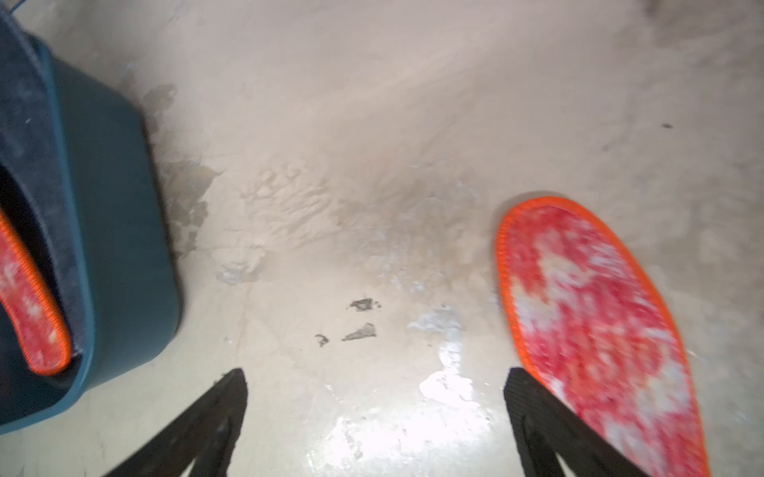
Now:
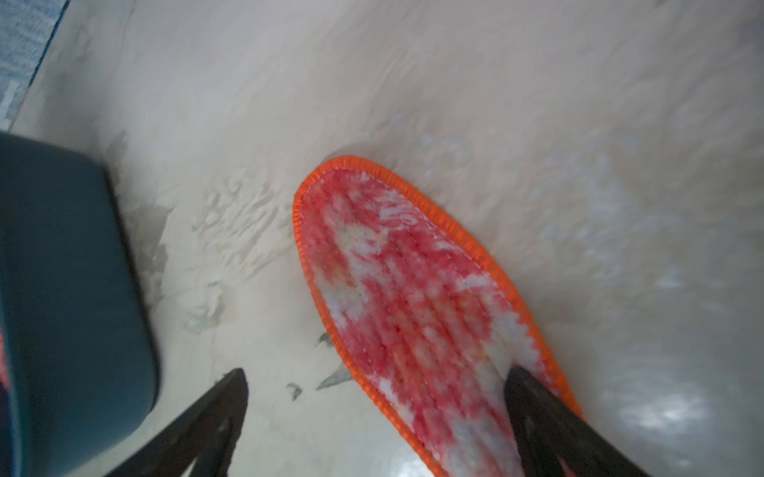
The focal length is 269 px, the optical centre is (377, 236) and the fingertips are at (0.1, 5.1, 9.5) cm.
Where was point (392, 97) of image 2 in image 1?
[440, 148]
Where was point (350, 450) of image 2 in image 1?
[362, 386]
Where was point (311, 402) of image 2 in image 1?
[335, 350]
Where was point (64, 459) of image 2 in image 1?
[110, 370]
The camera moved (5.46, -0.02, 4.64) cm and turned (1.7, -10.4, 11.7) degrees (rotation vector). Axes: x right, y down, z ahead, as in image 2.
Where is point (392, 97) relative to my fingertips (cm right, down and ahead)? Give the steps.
In image 1: (440, 148)
Lens distortion: small
With the camera's turn undone = (440, 148) rotated by (-1.7, 10.4, -11.7) degrees = (473, 136)
Parallax in x = 473 - 392 = 81 px
Pixels from centre = 473 - 377 = 96 px
Depth = (focal length * move right - pixels from centre * move ahead) / parallax = (269 * 5.46 - 96 * 4.64) / 81 = (1468.74 - 445.44) / 81 = 1023.3 / 81 = 12.6 cm
Right of the camera ~ 0.7 cm
Down from the camera ~ -6.1 cm
From the fingertips = (right, down, depth) - fingertips = (0.7, -6.1, 12.6) - (0.1, 5.1, 9.5) = (0.6, -11.2, 3.1) cm
Between the fingers? no
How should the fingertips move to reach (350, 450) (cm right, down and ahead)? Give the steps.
In image 1: (362, 386)
Lens distortion: small
With the camera's turn undone = (362, 386) rotated by (-1.7, 10.4, -11.7) degrees = (444, 394)
Parallax in x = 444 - 350 = 94 px
Pixels from centre = 444 - 377 = 67 px
Depth = (focal length * move right - pixels from centre * move ahead) / parallax = (269 * 5.46 - 67 * 4.64) / 94 = (1468.74 - 310.88) / 94 = 1157.86 / 94 = 12.3 cm
Right of the camera ~ -1.2 cm
Down from the camera ~ 9.2 cm
From the fingertips = (right, down, depth) - fingertips = (-1.2, 9.2, 12.3) - (0.1, 5.1, 9.5) = (-1.3, 4.1, 2.8) cm
Between the fingers? no
